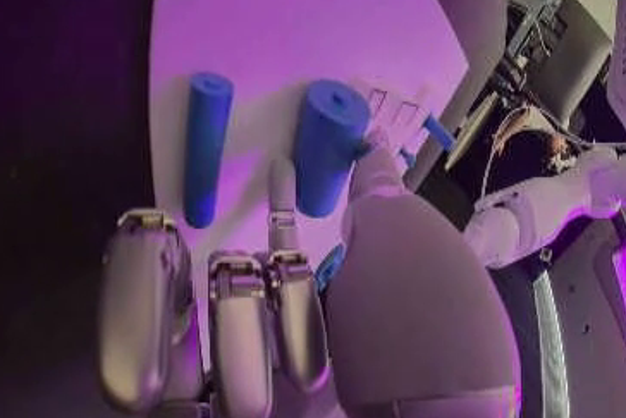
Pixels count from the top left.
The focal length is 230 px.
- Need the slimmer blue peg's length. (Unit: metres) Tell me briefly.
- It's 0.049 meters long.
